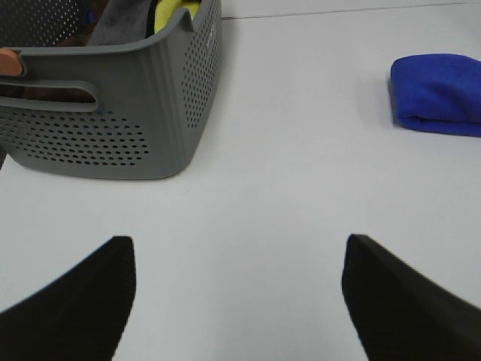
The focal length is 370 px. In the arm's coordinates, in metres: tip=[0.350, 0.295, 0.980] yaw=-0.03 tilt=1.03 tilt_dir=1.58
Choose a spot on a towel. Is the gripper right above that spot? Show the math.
Towel: at (440, 92)
Going straight down, the gripper lands: below the image
Offset right in the image ~ 0.241 m
Offset up in the image ~ 0.307 m
Image right, in the arm's axes = (cos(yaw), sin(yaw)) = (cos(-0.03), sin(-0.03)) = (1.000, -0.030)
Image up, in the arm's axes = (-sin(yaw), cos(yaw)) = (0.030, 1.000)
Move = offset right * image right + offset up * image up = 0.241 * (1.000, -0.030) + 0.307 * (0.030, 1.000) = (0.250, 0.300) m
New position = tip + move = (0.350, 0.295) + (0.250, 0.300) = (0.600, 0.595) m
Distance to move = sqrt(0.250**2 + 0.300**2) = 0.391 m
Lined up (within 0.02 m)? 0.391 >= 0.02, so no
